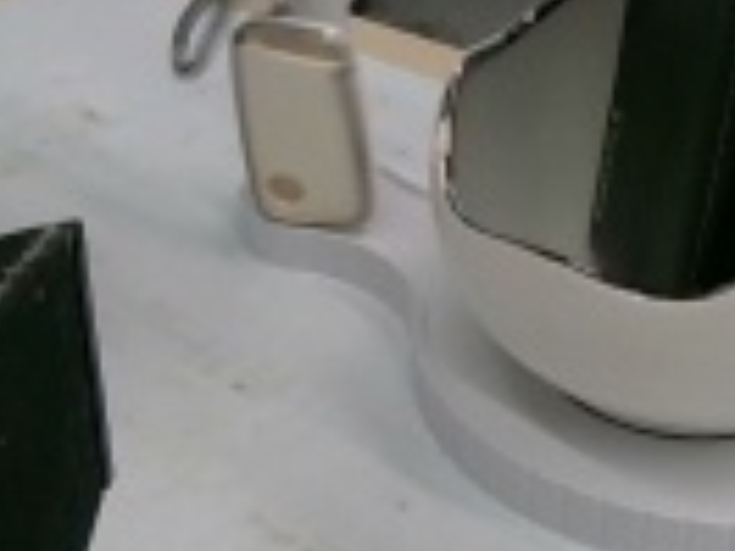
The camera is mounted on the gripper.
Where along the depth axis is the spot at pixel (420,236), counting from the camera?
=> 38.9 cm
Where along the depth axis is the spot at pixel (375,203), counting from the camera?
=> 41.2 cm
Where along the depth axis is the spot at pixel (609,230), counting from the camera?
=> 32.4 cm
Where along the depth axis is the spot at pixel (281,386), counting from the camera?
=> 34.4 cm
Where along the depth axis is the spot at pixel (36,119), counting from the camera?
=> 51.3 cm
